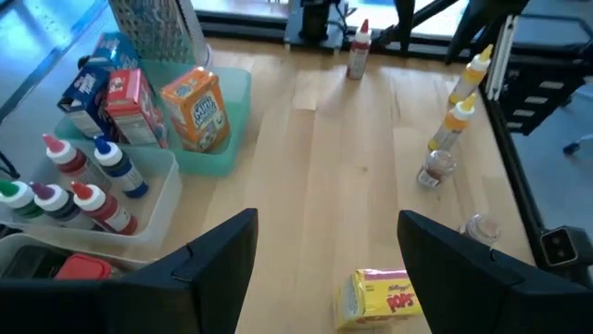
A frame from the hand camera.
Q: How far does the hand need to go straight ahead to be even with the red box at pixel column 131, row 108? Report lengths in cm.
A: 29.0 centimetres
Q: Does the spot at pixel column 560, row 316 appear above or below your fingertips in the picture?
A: below
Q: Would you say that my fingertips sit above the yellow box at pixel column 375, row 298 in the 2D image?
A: yes
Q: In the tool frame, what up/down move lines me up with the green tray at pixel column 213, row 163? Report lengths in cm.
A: 8.5 centimetres down
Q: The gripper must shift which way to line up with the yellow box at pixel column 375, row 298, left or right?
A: right
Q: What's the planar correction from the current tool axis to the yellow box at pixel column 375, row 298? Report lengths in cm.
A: 5.7 centimetres right, then 14.0 centimetres down
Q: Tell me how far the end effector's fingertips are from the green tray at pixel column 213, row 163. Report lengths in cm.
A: 35.5 centimetres
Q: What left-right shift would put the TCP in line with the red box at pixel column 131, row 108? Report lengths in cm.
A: 22.8 centimetres left
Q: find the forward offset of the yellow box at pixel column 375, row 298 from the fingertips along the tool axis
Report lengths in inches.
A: 4.4 inches
